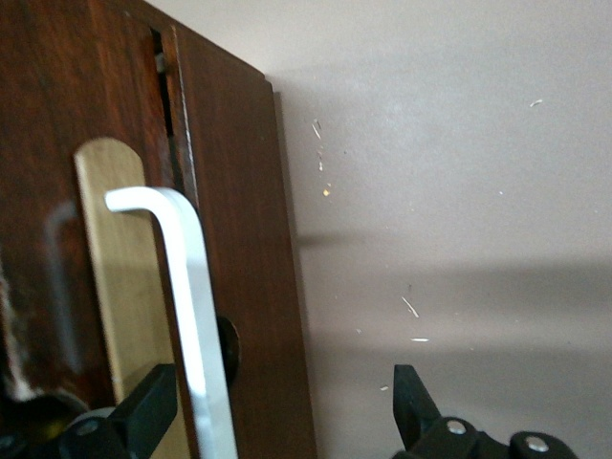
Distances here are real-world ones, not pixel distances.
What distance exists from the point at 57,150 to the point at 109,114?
2.9 cm

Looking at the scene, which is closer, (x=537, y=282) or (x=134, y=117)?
(x=134, y=117)

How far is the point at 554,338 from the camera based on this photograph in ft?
0.74

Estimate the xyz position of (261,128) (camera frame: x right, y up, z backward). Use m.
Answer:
(-0.032, 0.070, -0.247)

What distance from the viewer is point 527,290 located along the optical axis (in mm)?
229

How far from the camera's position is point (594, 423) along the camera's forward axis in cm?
22.4

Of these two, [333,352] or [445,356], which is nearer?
[445,356]

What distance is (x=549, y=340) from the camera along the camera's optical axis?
22.8 centimetres

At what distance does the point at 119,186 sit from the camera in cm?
14.2

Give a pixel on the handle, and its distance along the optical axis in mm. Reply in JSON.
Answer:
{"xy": [186, 287], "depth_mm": 131}

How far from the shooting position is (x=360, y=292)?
10.59 inches

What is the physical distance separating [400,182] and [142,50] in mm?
167

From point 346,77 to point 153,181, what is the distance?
0.16 meters

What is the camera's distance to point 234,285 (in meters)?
0.20

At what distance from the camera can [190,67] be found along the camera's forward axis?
18.3cm

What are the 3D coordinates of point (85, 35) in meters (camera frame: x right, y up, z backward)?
(-0.084, 0.074, -0.138)

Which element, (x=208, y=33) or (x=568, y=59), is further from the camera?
(x=208, y=33)

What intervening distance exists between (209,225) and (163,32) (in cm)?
9.4
